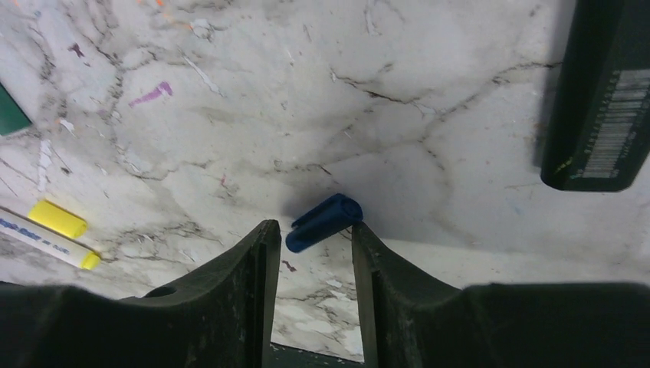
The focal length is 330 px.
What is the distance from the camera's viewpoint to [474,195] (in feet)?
0.409

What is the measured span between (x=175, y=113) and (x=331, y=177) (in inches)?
2.81

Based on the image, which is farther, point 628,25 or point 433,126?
point 433,126

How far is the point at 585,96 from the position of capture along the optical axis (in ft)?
0.275

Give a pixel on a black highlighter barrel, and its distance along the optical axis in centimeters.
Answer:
(605, 92), 8.1 centimeters

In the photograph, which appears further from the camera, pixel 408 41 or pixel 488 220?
pixel 488 220

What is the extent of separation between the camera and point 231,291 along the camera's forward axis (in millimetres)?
73

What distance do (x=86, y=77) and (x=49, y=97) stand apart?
3.1 cm

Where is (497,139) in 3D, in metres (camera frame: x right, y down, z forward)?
(0.056, -0.016, 0.109)

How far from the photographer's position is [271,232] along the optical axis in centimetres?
12.9

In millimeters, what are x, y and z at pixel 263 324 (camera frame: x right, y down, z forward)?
(-20, 43, 103)

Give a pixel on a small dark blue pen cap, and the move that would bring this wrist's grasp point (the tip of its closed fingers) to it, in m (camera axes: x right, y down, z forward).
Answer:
(323,222), offset (0.004, -0.003, -0.008)

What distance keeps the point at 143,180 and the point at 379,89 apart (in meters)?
0.133

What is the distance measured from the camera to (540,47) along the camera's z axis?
0.091 metres

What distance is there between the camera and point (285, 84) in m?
0.118

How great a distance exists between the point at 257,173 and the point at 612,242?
5.52 inches

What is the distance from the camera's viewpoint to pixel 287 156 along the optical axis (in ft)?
0.450

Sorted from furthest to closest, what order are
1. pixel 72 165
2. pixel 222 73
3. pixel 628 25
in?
pixel 72 165 > pixel 222 73 > pixel 628 25

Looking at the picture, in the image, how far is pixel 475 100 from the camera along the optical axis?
104 mm

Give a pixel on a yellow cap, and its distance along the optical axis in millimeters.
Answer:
(57, 218), 209 millimeters
